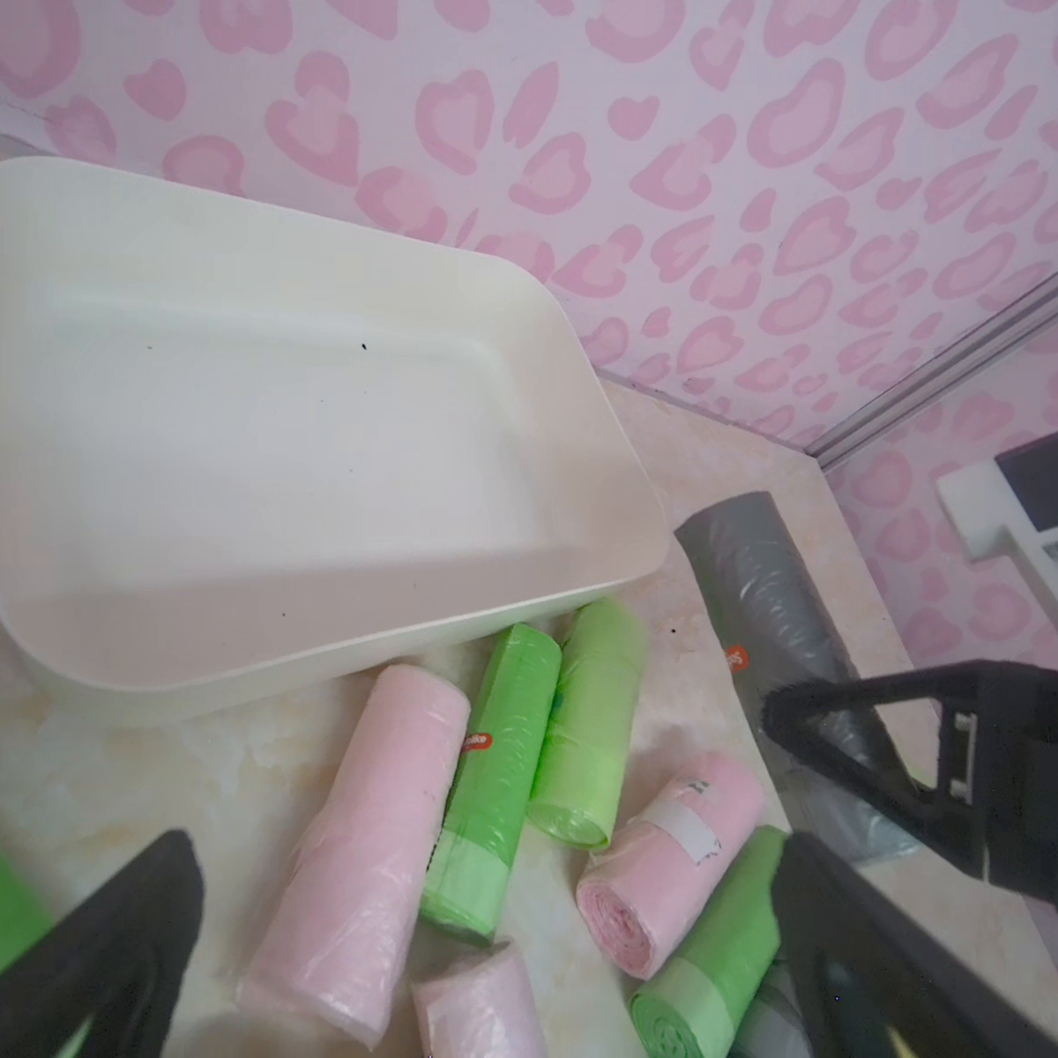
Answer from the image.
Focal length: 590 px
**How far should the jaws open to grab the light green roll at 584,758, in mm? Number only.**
47

